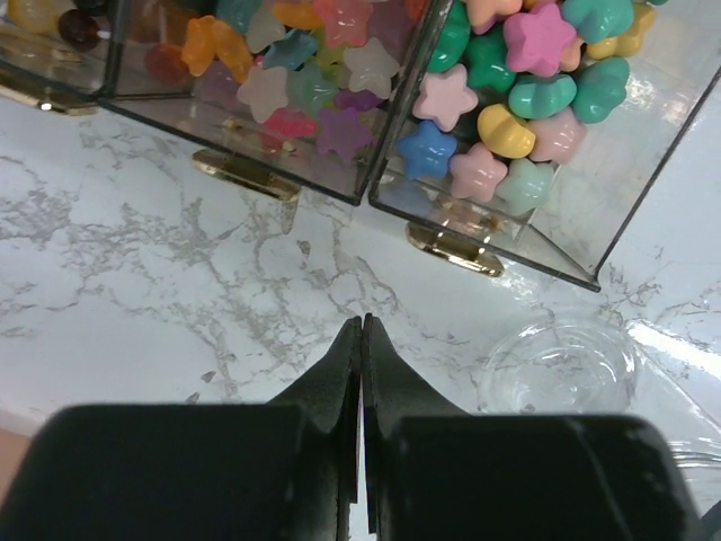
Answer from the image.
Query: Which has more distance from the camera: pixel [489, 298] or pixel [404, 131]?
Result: pixel [489, 298]
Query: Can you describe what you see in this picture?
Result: Your dark gripper jaws point across a marbled white surface toward clear compartments filled with colorful beads, many of them star-shaped, with a clear plastic item lying at the right.
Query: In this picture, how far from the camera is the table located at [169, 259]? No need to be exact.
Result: 21 centimetres
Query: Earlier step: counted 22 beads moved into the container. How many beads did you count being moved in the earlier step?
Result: You counted 22 beads.
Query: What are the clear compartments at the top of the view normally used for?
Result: They are normally used for storing and sorting small items.
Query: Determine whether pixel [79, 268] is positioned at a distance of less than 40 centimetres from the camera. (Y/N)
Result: Y
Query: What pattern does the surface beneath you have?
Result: It has a marble pattern with grey veins on white.
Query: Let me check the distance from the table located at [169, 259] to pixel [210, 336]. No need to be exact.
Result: 4 centimetres
